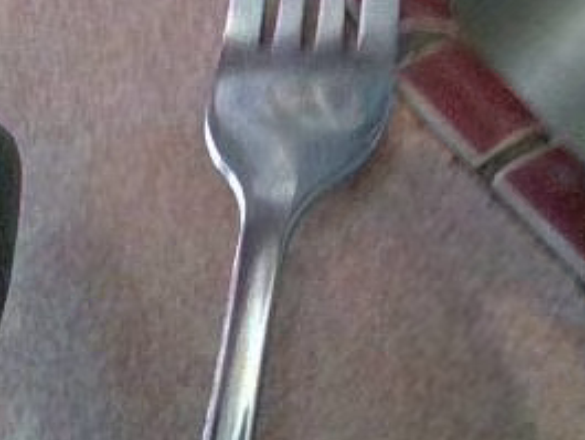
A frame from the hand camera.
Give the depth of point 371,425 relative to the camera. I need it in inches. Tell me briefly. 3.9in.
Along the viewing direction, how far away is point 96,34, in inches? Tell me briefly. That's 4.7in.
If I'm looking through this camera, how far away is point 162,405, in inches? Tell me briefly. 4.0in.
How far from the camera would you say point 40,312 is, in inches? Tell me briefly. About 4.2in from the camera.
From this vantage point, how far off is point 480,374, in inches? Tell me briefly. 3.9in, roughly.
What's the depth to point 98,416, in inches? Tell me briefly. Maybe 4.0in.
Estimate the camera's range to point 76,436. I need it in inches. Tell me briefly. It's 4.0in away.
